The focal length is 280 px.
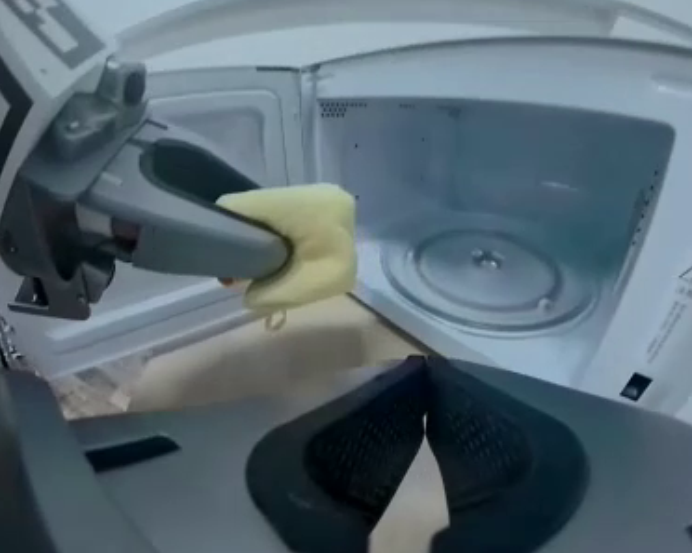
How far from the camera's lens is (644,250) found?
8.2cm

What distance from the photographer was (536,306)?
0.752 ft

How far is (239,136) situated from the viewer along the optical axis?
242 millimetres

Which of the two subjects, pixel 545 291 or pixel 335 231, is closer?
pixel 335 231

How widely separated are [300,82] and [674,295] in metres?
0.322

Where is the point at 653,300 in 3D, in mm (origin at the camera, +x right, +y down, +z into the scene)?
(142, 21, 85)

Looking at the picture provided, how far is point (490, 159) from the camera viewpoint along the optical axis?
0.365 meters

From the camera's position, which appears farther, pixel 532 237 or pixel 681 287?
pixel 532 237

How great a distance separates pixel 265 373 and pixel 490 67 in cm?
30.7

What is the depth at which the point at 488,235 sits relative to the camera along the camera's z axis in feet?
1.143

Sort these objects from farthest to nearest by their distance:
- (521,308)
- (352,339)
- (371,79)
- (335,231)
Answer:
(352,339) > (521,308) > (371,79) > (335,231)

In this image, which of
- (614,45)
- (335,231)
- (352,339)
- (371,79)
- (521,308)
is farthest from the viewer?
(352,339)

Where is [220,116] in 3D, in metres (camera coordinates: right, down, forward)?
(-0.118, -0.133, 0.224)

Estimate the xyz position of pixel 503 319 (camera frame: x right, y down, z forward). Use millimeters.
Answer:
(134, 42, 221)

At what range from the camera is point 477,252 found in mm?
319

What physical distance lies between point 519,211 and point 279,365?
1.266 feet

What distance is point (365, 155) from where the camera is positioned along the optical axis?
336 mm

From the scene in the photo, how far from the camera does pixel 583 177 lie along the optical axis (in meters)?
0.266

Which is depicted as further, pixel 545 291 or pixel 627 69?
pixel 545 291

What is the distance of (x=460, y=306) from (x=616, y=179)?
267 mm

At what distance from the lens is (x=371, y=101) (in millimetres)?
277

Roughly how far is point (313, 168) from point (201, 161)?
139 millimetres

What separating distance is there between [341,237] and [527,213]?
0.350 meters
